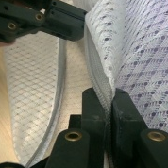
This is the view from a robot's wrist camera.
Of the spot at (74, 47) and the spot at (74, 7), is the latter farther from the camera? nope
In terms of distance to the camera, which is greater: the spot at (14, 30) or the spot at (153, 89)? spot at (153, 89)
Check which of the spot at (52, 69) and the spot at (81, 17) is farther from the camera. spot at (52, 69)
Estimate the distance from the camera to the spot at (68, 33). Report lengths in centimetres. 16.5
